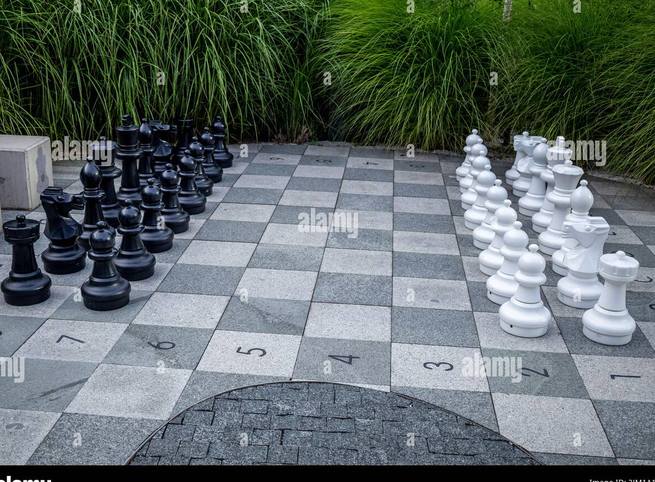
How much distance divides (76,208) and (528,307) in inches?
93.3

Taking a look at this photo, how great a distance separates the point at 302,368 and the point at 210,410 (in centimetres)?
47

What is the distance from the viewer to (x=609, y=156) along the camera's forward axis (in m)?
5.87

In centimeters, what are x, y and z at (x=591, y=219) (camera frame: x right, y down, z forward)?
(135, -11, 354)

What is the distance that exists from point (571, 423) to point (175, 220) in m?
2.63

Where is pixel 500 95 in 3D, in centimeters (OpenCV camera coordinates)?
(153, -128, 612)

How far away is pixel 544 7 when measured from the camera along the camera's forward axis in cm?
639

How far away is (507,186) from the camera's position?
18.1 ft

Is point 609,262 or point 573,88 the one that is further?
point 573,88

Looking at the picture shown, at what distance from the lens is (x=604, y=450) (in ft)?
7.82

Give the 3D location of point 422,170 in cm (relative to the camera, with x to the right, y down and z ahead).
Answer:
(81, -60, 590)

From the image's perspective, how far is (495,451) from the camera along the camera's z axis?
2329 millimetres

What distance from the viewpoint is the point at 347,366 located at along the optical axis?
2.86 meters

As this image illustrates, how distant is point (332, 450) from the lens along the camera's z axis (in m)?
2.29

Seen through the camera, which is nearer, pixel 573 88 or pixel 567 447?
pixel 567 447

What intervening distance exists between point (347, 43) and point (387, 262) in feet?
10.2

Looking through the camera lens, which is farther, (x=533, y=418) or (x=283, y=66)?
(x=283, y=66)

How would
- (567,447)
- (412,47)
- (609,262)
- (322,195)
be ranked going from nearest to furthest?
1. (567,447)
2. (609,262)
3. (322,195)
4. (412,47)

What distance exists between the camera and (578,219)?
3.70 metres

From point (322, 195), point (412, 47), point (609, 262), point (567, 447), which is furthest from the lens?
point (412, 47)

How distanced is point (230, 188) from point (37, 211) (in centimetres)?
136

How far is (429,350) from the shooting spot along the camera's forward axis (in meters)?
3.03

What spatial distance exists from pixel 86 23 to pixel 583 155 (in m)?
4.24
